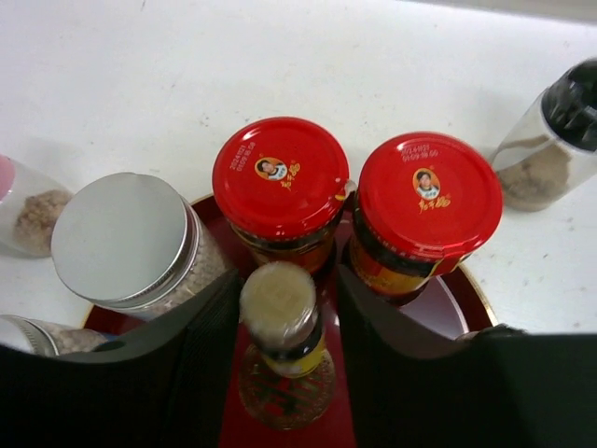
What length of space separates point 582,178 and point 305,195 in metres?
0.221

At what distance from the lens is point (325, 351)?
27.0 centimetres

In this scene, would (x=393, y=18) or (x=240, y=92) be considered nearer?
(x=240, y=92)

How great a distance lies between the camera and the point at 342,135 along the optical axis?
347 mm

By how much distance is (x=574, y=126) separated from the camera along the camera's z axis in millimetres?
224

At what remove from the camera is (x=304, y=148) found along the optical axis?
0.585 feet

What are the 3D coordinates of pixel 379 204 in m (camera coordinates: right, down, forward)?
(0.036, -0.010, 0.166)

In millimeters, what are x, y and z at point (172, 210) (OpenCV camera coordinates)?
(-54, -7, 153)

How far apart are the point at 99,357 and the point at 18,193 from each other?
0.850 feet

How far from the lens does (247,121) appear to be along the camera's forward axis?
357mm

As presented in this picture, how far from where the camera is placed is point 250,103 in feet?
1.199

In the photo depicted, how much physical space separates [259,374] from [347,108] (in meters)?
0.253

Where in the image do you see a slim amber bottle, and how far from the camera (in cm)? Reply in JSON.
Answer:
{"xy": [280, 313], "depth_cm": 13.3}

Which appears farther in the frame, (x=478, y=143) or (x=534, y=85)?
(x=534, y=85)

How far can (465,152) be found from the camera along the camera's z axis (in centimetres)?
17.5

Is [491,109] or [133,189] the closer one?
[133,189]

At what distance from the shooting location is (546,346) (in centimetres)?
3.3

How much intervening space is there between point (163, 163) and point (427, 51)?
293 millimetres
